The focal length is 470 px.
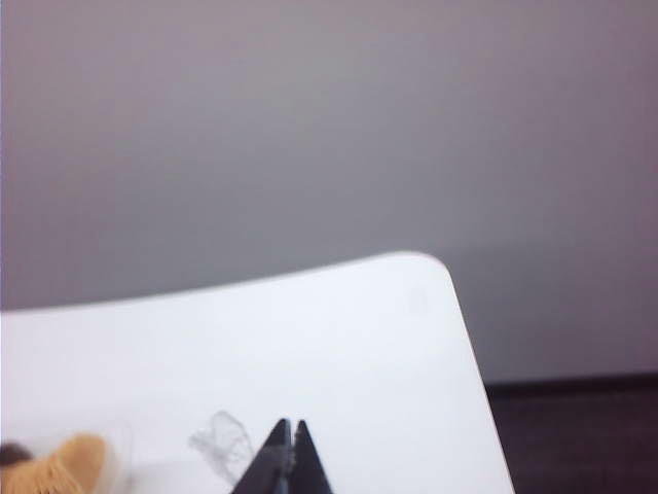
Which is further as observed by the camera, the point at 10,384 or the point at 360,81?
the point at 360,81

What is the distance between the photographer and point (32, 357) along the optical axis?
46.4cm

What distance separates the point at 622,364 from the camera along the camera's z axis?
1.03 metres

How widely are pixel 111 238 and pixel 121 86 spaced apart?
0.29 metres

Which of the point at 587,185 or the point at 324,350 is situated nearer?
the point at 324,350

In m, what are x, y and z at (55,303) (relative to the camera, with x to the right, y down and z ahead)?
(-0.577, 0.119, 0.969)

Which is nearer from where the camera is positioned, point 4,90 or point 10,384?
point 10,384

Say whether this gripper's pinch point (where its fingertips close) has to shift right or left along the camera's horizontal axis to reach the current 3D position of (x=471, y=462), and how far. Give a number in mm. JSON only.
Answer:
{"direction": "right", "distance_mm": 97}

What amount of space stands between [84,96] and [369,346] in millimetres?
588

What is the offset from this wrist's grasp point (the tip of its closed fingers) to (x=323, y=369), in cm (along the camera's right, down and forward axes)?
(-0.1, 6.6, 29.4)

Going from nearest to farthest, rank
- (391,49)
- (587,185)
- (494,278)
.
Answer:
(391,49), (587,185), (494,278)

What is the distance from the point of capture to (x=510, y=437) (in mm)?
1086

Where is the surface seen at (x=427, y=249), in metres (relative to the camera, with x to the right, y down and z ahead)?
(0.166, 0.007, 0.838)

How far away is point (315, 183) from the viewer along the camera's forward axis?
2.521 ft

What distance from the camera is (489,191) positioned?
762 mm

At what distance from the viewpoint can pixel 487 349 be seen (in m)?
1.00

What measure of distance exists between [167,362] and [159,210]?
1.480ft

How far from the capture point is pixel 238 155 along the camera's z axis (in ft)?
2.45

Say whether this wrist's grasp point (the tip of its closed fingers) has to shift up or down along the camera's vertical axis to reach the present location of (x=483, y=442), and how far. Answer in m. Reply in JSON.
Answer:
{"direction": "down", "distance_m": 0.094}

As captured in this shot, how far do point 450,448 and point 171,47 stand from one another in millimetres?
615

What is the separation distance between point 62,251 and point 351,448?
77.4 cm

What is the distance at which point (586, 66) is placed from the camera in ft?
2.10

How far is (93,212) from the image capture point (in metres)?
0.82

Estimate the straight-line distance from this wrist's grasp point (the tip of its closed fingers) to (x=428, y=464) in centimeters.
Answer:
24.7

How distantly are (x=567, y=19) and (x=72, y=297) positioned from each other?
99.2cm

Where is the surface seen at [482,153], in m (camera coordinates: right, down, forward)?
(0.228, -0.141, 0.723)

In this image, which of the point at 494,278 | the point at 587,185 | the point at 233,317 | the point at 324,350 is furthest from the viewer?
the point at 494,278
